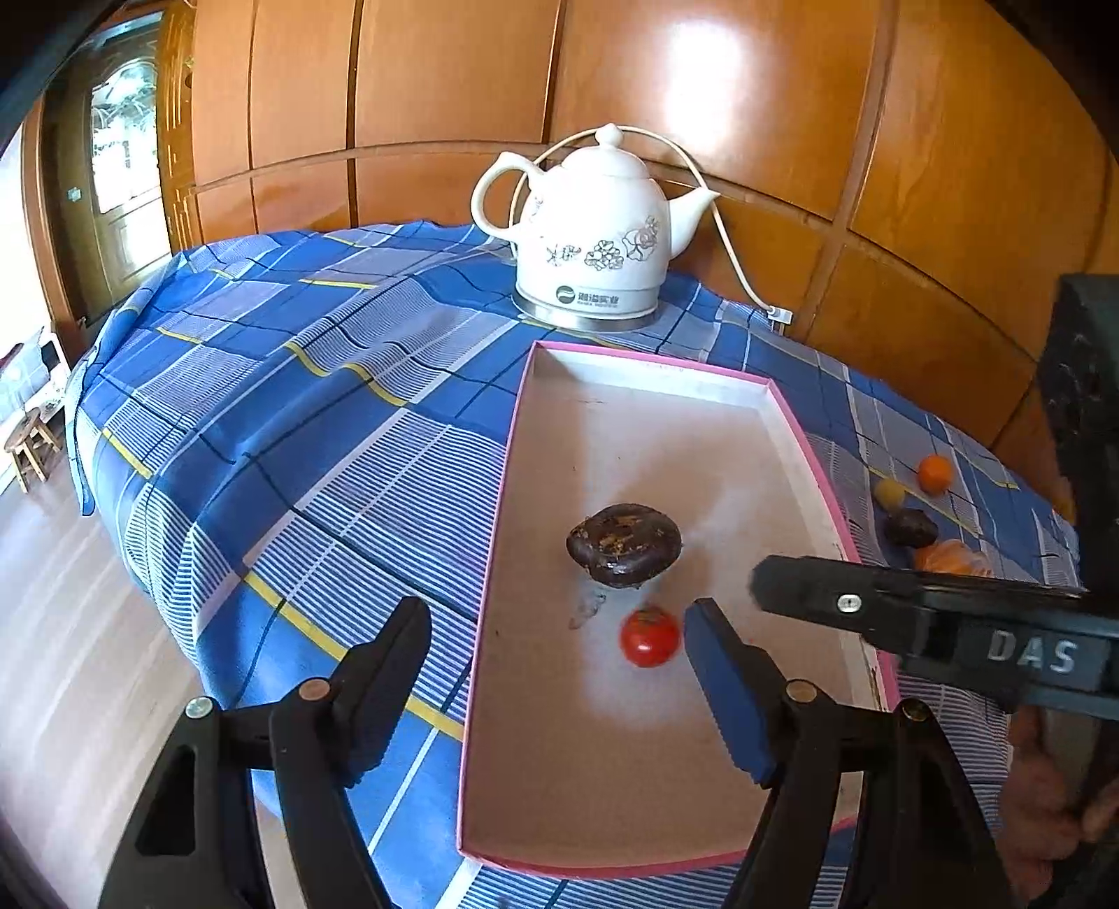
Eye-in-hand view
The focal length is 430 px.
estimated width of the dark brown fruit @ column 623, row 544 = 2 inches
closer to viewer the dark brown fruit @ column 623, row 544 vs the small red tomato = the small red tomato
